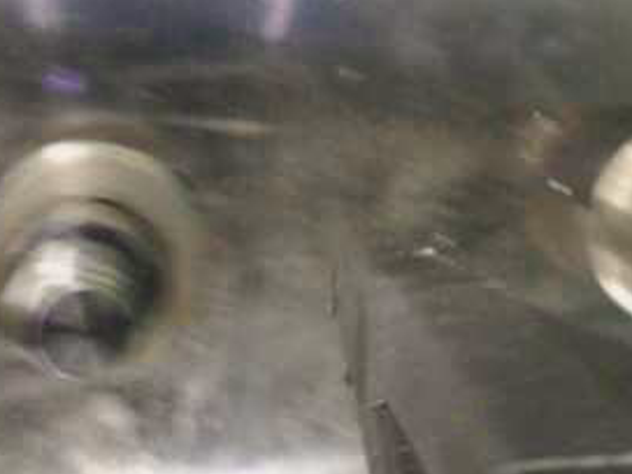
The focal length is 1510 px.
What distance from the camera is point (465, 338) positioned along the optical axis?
11.6 centimetres

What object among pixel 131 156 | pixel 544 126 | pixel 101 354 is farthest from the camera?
pixel 544 126

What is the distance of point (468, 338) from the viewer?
0.116m

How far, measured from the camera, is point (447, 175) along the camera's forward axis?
19.0 centimetres

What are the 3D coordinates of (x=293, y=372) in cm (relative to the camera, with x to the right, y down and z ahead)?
(-0.3, 1.7, 19.2)

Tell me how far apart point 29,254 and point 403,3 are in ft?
0.193

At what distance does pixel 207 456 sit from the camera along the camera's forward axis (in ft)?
0.630

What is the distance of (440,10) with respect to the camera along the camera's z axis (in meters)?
0.187

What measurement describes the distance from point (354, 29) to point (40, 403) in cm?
6.1

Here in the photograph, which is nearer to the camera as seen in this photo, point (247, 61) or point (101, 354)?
point (101, 354)

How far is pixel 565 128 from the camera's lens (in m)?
0.191

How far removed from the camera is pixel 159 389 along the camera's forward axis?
7.47 inches

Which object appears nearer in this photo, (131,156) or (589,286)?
(131,156)

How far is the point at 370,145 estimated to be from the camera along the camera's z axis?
0.188 m

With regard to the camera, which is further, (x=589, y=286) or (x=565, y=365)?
(x=589, y=286)

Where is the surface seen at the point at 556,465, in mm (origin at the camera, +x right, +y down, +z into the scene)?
(14, 14, 91)

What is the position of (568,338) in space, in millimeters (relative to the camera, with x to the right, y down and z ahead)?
(19, 8, 115)

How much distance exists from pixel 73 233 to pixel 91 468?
0.135 ft

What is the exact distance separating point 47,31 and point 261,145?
0.097 feet

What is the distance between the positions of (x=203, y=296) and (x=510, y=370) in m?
0.086

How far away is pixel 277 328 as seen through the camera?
0.190 meters

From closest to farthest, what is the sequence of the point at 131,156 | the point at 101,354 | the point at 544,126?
the point at 101,354, the point at 131,156, the point at 544,126

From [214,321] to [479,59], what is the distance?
4.6cm
